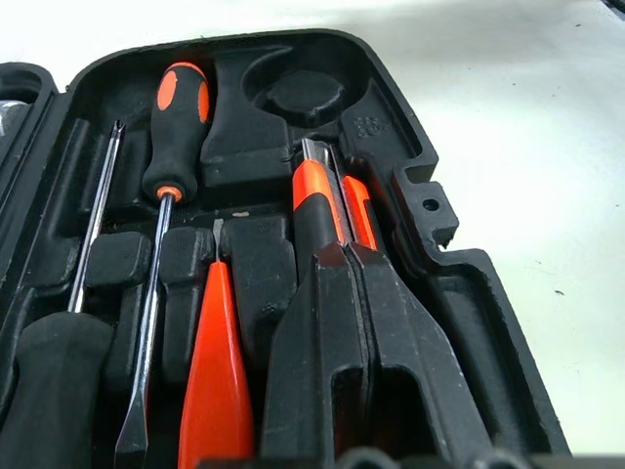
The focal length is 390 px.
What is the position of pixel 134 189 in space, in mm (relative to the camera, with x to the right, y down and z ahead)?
(-68, -19, 148)

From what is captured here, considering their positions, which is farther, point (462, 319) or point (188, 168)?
point (188, 168)

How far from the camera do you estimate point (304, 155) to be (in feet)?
0.485

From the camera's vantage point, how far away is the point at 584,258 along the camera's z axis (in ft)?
0.446

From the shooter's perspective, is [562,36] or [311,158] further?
[562,36]

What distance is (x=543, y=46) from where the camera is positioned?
223mm

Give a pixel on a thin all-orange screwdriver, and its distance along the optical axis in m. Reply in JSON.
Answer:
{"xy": [214, 390], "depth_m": 0.096}

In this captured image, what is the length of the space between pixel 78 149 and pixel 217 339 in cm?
10.5

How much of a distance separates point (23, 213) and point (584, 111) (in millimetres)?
240

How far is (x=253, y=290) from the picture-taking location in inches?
4.42

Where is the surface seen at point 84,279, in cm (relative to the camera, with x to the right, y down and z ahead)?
(-7.0, 1.3, 11.7)

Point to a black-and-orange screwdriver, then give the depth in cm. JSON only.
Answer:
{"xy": [177, 117], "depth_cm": 16.1}

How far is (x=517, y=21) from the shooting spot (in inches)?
9.54

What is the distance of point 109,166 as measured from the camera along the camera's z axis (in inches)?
5.81

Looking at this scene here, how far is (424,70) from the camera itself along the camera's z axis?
213 mm

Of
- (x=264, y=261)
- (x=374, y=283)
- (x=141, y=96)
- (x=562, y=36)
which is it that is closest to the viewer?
(x=374, y=283)

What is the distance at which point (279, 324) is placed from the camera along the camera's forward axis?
0.218 feet

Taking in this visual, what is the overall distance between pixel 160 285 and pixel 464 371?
0.090 metres

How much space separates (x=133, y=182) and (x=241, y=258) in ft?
0.208
